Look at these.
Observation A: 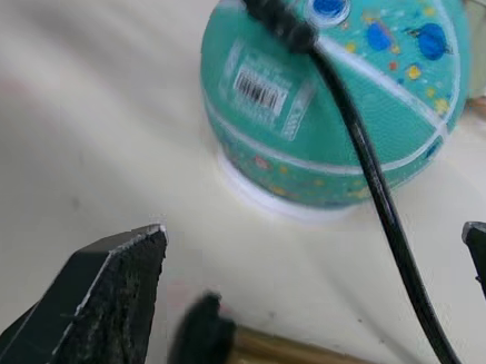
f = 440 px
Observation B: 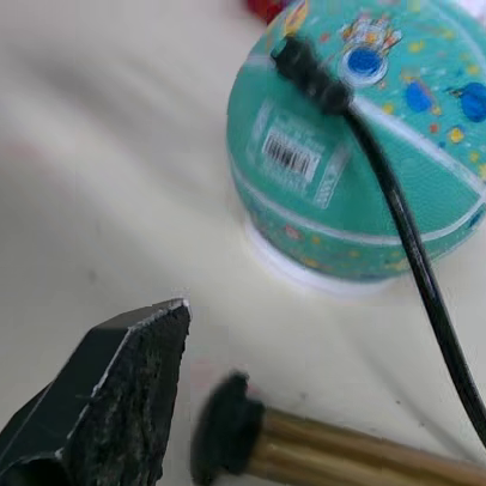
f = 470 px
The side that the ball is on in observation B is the right.
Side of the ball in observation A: right.
